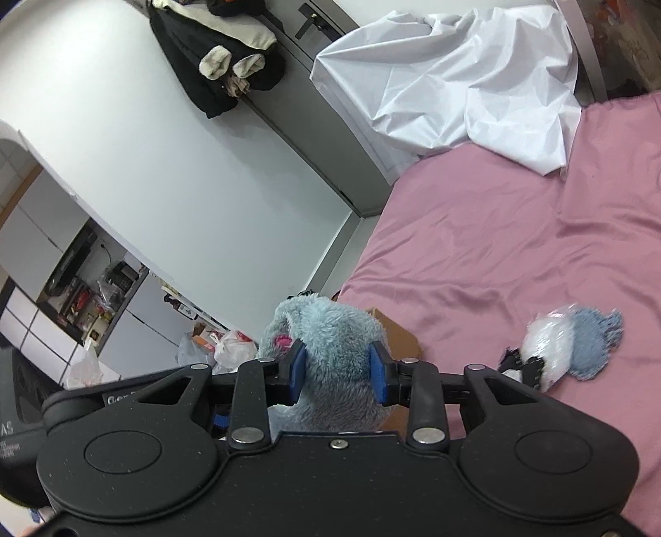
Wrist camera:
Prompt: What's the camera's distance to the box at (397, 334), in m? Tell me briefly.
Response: About 0.310 m.

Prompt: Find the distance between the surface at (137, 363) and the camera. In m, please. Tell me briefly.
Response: Estimated at 1.962 m.

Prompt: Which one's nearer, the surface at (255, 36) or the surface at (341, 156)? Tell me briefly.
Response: The surface at (255, 36), by the look of it.

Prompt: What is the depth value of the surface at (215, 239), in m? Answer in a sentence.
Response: I'd estimate 1.304 m.

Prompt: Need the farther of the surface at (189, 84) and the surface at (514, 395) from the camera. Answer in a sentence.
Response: I think the surface at (189, 84).

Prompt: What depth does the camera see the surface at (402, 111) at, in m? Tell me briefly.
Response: Approximately 0.610 m.

